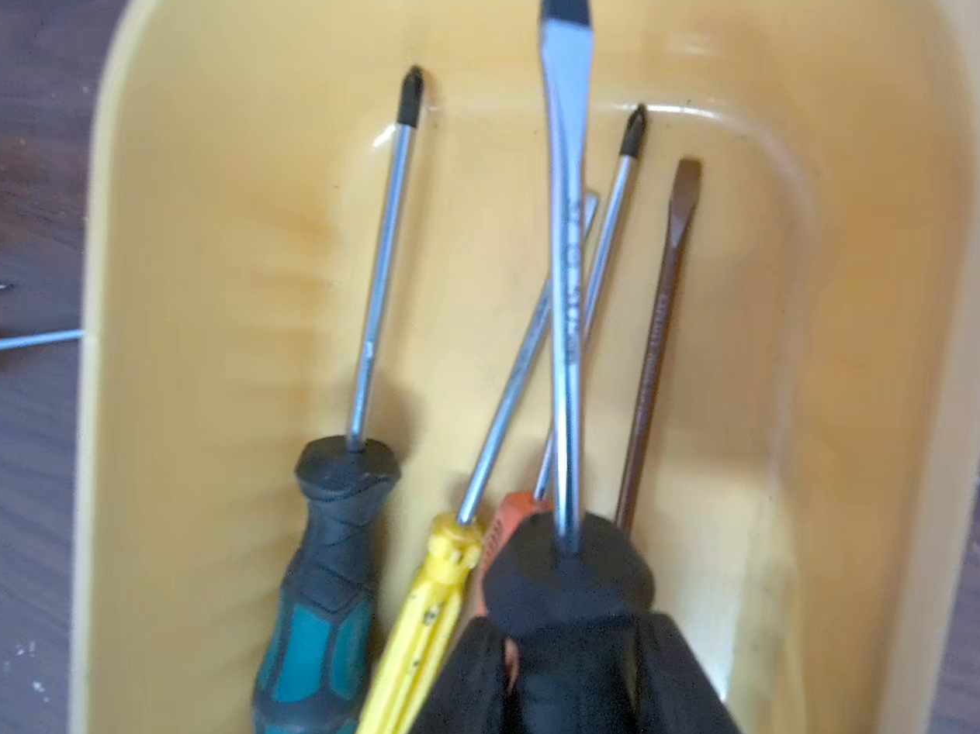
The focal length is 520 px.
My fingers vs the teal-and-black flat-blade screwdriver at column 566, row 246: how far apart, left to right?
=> 0.2 centimeters to the right
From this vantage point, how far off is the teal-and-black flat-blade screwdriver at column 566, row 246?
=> 7.4 centimeters
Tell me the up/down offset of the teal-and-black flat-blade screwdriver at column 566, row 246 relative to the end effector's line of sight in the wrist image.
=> 6.7 centimeters up
